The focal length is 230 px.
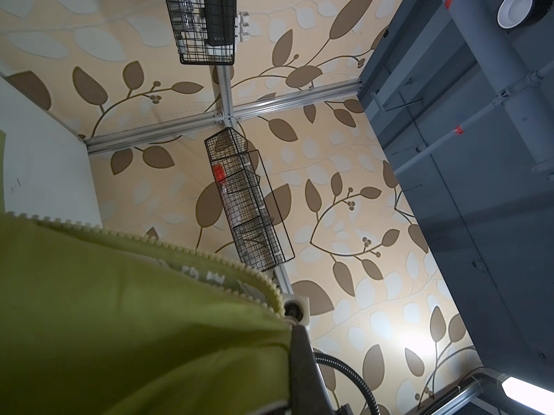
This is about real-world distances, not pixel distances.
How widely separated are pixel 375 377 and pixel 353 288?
241 millimetres

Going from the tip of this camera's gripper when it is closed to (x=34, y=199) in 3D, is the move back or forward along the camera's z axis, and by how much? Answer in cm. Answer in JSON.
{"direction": "forward", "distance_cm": 34.7}

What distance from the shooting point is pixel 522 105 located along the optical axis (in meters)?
1.325

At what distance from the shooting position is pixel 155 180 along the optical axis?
74.9 centimetres

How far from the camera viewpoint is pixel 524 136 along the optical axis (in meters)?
1.361

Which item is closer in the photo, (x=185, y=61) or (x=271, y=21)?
(x=185, y=61)

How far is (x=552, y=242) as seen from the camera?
1.989 meters

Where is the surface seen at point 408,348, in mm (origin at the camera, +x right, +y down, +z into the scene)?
(412, 412, 698)

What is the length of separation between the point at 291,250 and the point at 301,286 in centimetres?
10.6

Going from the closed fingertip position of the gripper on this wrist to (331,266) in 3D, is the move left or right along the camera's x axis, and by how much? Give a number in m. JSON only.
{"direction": "right", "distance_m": 0.173}

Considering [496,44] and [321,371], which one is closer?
[321,371]

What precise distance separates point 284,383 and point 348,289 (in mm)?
723

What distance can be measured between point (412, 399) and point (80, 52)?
116.5 centimetres

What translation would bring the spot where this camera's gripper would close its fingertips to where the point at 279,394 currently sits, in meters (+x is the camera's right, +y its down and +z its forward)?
(-0.003, -0.003, -0.031)

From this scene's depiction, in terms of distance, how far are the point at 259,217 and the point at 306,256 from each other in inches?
7.56

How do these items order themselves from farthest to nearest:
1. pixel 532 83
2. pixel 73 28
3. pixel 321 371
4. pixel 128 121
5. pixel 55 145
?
pixel 532 83 > pixel 128 121 > pixel 321 371 > pixel 55 145 > pixel 73 28

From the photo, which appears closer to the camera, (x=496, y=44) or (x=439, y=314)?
(x=439, y=314)

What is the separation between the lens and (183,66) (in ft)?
1.974

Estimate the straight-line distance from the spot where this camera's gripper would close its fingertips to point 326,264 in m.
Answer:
0.673

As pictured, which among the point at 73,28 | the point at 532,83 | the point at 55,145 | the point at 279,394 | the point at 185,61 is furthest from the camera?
the point at 532,83

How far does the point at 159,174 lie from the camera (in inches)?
29.69

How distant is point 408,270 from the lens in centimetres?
76.1

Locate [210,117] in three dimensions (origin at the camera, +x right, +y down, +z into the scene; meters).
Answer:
(-0.220, -0.281, 0.786)

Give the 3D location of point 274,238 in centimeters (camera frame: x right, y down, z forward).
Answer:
(-0.6, 8.9, 70.7)

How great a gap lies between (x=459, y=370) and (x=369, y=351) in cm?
30.2

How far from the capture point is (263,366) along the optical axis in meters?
0.073

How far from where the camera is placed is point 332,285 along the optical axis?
28.43 inches
